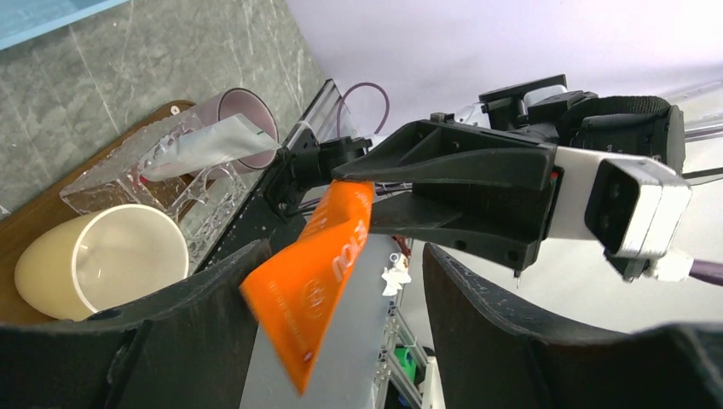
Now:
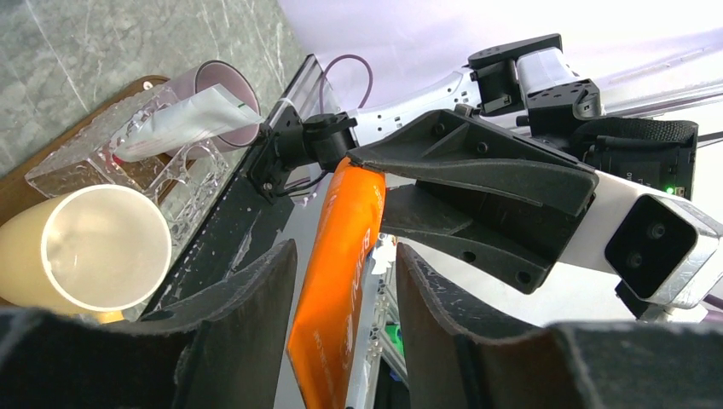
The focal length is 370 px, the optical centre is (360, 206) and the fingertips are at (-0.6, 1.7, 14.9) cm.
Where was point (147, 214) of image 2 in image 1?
[167, 231]
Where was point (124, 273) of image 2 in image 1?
[142, 286]
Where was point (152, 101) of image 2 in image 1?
[178, 126]
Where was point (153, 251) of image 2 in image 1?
[170, 267]
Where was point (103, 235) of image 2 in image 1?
[126, 250]
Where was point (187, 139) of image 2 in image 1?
[209, 162]
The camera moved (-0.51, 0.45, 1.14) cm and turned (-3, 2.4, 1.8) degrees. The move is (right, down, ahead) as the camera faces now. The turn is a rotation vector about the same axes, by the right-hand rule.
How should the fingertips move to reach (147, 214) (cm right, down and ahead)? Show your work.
Same point in image 1: (167, 231)
Lens distortion: small
With the camera's turn undone = (167, 231) rotated by (3, -2.4, -1.8) degrees = (148, 218)
Shift in y = 218 - 214 = 4 px, too small to triangulate
Estimated depth ~ 26.3 cm
Right of the camera ~ -15.3 cm
Down from the camera ~ 0.5 cm
Offset = (right, down, depth) - fingertips = (-15.3, 0.5, 26.3) - (-0.6, 1.7, 14.9) = (-14.7, -1.2, 11.4) cm
Between the fingers? no
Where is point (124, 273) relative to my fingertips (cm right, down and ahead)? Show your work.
Same point in image 1: (142, 286)
Lens distortion: small
With the camera's turn undone = (142, 286) rotated by (3, -2.4, -1.8) degrees = (125, 275)
Shift in y = 275 - 273 = 2 px, too small to triangulate
Estimated depth ~ 27.1 cm
Right of the camera ~ -17.6 cm
Down from the camera ~ 4.9 cm
Offset = (right, down, depth) - fingertips = (-17.6, 4.9, 27.1) - (-0.6, 1.7, 14.9) = (-17.0, 3.2, 12.2) cm
Between the fingers? no
